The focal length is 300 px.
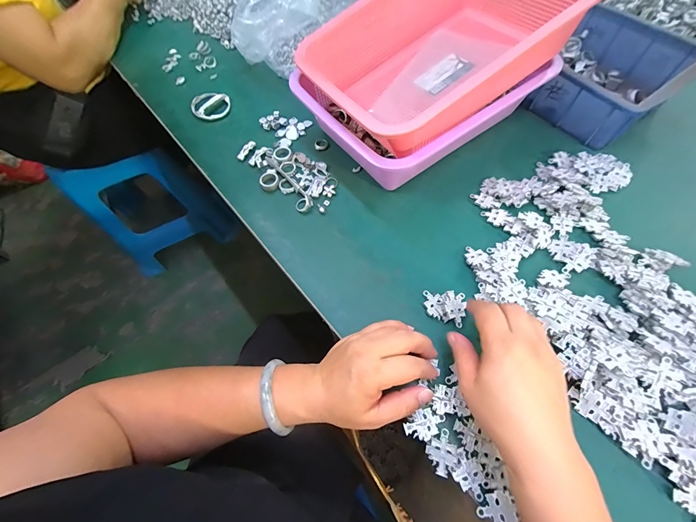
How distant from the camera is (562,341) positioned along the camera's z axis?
0.296m

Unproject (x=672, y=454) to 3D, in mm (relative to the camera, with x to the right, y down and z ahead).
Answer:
(266, 159, 249)

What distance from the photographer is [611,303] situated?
1.041 ft

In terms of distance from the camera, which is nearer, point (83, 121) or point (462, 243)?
point (462, 243)

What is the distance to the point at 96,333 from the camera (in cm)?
107.2

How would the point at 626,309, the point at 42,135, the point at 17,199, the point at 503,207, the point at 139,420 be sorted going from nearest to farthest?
the point at 139,420
the point at 626,309
the point at 503,207
the point at 42,135
the point at 17,199

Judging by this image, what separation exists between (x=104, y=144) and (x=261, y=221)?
604 millimetres

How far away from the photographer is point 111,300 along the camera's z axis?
115.3cm

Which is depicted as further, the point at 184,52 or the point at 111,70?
the point at 111,70

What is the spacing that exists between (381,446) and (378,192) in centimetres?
63.2

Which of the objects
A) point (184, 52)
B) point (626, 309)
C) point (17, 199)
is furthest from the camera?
point (17, 199)

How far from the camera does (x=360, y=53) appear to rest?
1.362 feet

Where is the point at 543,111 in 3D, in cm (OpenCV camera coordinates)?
(28.2, -21.6, 43.9)

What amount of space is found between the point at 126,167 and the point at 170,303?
51.4 cm

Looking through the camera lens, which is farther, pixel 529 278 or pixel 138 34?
pixel 138 34

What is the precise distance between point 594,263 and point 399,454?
0.625 metres

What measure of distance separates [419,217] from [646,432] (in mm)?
288

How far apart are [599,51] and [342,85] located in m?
0.407

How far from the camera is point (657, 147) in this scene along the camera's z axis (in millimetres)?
415

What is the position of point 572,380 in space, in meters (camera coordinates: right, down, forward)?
(0.207, 0.110, 0.281)

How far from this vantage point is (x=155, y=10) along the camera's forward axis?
65.0 centimetres

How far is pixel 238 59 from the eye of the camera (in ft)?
1.821

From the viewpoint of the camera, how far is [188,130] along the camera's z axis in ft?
1.568
